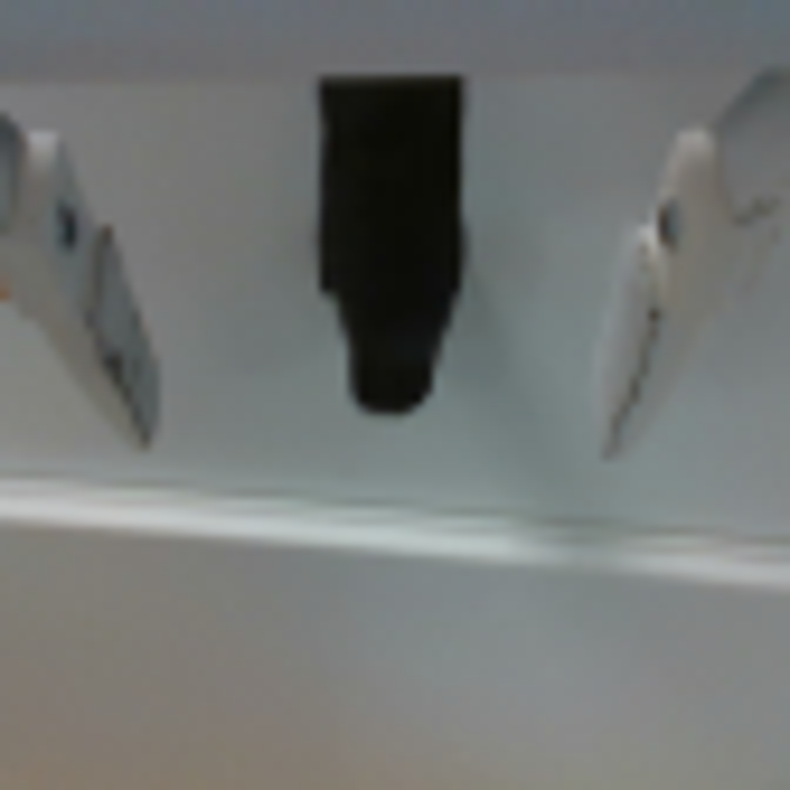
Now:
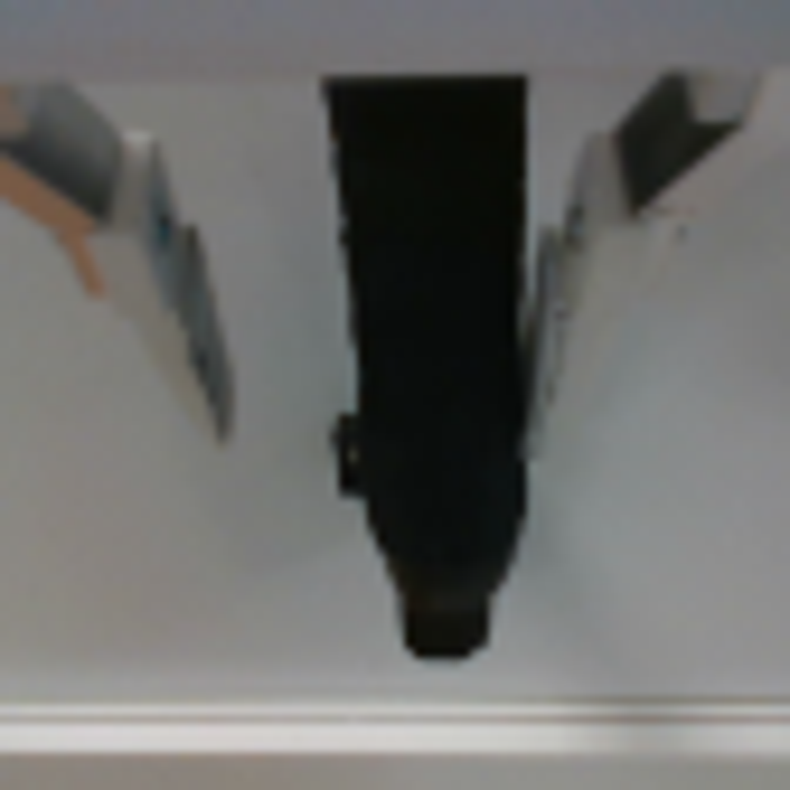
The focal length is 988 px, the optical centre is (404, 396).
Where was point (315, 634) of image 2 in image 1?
[289, 432]
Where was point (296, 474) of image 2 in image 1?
[280, 276]
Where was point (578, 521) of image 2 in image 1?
[526, 344]
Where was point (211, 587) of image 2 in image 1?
[201, 378]
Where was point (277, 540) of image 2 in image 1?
[260, 338]
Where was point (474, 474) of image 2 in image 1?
[406, 228]
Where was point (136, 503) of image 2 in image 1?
[139, 290]
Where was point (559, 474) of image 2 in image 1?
[511, 296]
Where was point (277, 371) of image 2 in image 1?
[268, 174]
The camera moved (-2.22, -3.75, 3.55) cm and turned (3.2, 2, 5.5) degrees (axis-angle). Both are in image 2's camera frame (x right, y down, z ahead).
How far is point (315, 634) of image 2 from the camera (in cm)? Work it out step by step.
In image 1: (289, 432)
Lens distortion: small
Corrected for the turn = (289, 432) rotated by (-3.2, -2, -5.5) degrees = (260, 500)
Parallax in y = 500 − 634 = -134 px
Pixels from centre = 500 − 396 = 104 px
Depth = (focal length × move down − pixels from centre × move ahead) ÷ parallax = (988 × (-3.75) − 104 × 3.55) ÷ (-134) = (-3705 − 369.2) ÷ (-134) = -4074.2 ÷ (-134) = 30.4 cm
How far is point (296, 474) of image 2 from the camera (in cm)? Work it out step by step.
In image 1: (280, 276)
Lens distortion: small
Corrected for the turn = (280, 276) rotated by (-3.2, -2, -5.5) degrees = (237, 345)
Parallax in y = 345 − 474 = -129 px
Pixels from centre = 345 − 396 = -51 px
Depth = (focal length × move down − pixels from centre × move ahead) ÷ parallax = (988 × (-3.75) − (-51) × 3.55) ÷ (-129) = (-3705 − (-181.05)) ÷ (-129) = -3523.95 ÷ (-129) = 27.3 cm
